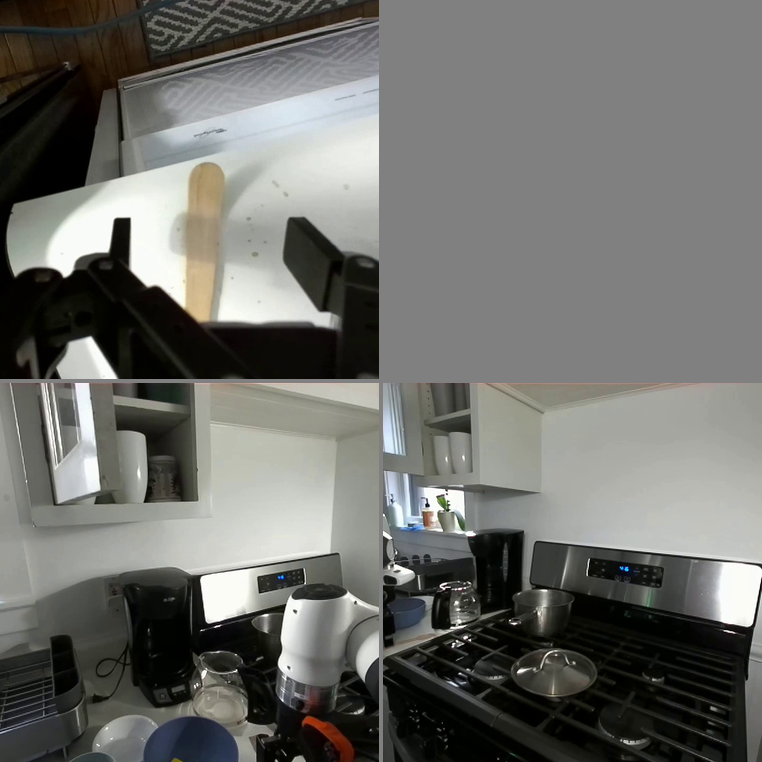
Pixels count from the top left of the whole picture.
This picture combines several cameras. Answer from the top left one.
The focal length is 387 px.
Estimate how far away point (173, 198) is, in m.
0.187
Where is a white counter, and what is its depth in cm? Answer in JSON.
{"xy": [357, 189], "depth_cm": 18.5}
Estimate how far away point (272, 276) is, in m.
0.202
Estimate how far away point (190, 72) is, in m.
0.770
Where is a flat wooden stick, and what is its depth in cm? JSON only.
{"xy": [203, 231], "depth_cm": 18.9}
